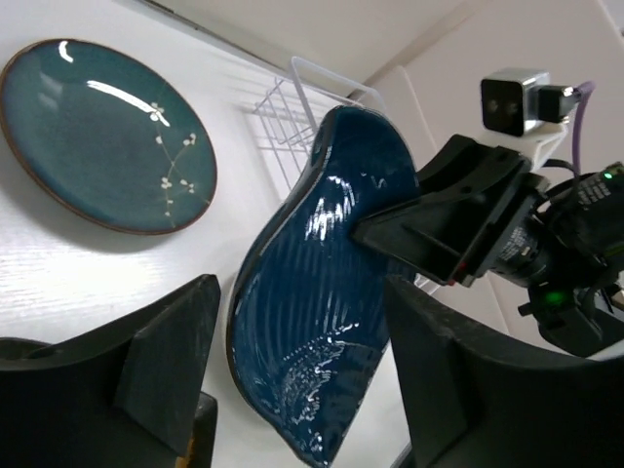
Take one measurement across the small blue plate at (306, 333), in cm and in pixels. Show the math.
True span: about 17.4 cm
Edge pixels: (265, 418), (391, 124)
Span in the image = sqrt((391 - 265)^2 + (418 - 124)^2) = 320 px
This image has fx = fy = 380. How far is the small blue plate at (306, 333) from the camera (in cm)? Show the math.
Depth = focal length * true span / span in the image = 380 * 17.4 / 320 = 20.7 cm
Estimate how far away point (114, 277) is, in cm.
35.2
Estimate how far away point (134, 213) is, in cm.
37.1
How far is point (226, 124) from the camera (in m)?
0.56
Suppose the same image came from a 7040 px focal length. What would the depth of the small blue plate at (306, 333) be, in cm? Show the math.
Depth = focal length * true span / span in the image = 7040 * 17.4 / 320 = 382.8 cm
